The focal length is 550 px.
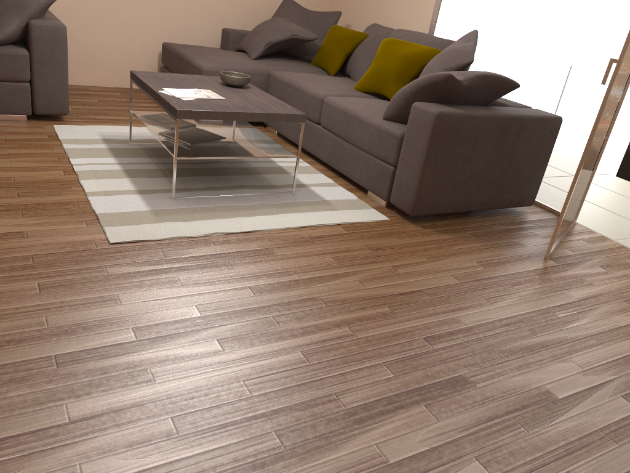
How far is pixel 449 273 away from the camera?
3.04 metres

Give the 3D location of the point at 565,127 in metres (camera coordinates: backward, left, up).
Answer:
(-4.20, -1.93, 0.84)

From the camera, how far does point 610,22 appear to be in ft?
12.6

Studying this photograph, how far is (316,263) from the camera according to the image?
2890 millimetres

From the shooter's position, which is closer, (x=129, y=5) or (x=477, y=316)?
(x=477, y=316)

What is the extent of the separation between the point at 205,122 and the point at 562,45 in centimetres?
278

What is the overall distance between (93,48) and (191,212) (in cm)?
339

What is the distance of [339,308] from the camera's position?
2.51 m

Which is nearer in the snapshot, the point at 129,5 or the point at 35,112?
the point at 35,112

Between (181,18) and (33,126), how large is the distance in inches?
94.3

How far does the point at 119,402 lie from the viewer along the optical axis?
5.81 ft

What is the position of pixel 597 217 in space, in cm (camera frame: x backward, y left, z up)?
(-442, -229, 16)

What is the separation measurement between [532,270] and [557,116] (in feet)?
4.34

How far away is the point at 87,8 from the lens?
17.8 feet

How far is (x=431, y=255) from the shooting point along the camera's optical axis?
321 cm

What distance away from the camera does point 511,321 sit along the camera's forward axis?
266 cm

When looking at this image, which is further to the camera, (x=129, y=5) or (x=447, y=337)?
(x=129, y=5)

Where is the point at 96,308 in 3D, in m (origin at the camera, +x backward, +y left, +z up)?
(-2.21, 0.89, -0.29)

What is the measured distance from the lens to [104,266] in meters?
2.52

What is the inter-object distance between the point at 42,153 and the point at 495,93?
10.2 feet

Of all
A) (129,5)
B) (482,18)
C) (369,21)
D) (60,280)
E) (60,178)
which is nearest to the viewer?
(60,280)

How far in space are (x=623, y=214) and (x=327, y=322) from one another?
341cm

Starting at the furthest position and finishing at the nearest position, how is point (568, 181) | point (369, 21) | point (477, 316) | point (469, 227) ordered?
1. point (369, 21)
2. point (568, 181)
3. point (469, 227)
4. point (477, 316)
